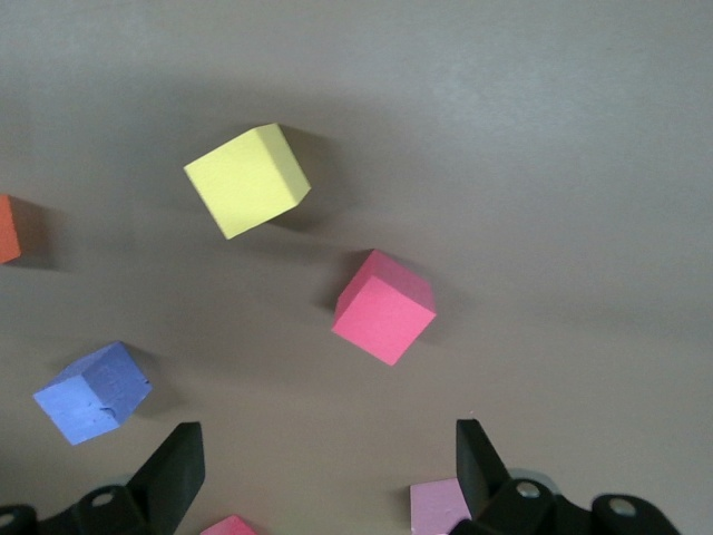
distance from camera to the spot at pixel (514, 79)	12.6 in
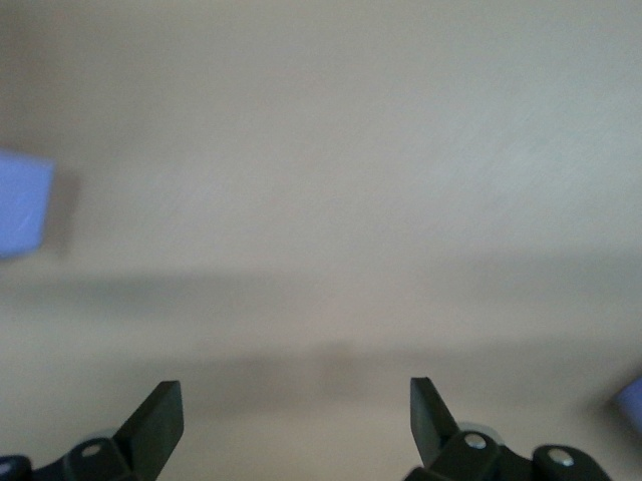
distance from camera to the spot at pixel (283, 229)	10.3 in
